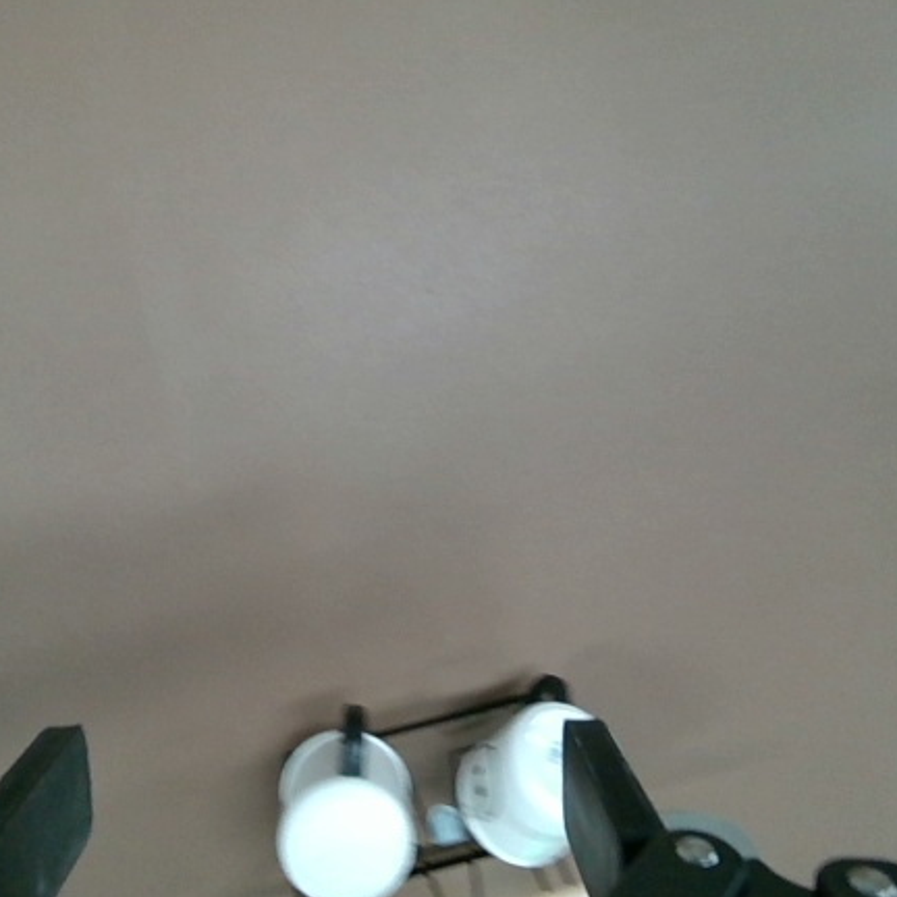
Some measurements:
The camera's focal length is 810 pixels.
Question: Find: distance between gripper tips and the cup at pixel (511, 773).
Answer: 16 in

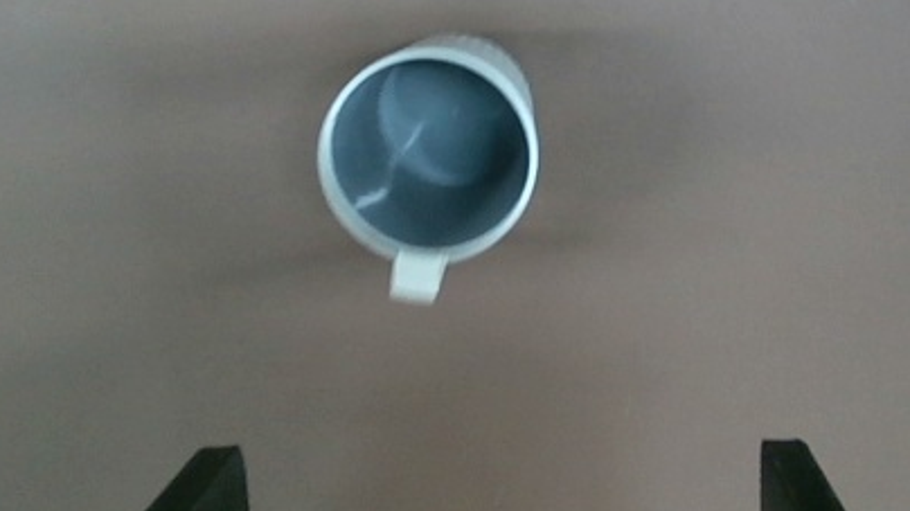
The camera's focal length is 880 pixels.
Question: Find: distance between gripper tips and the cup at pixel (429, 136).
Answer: 11 in

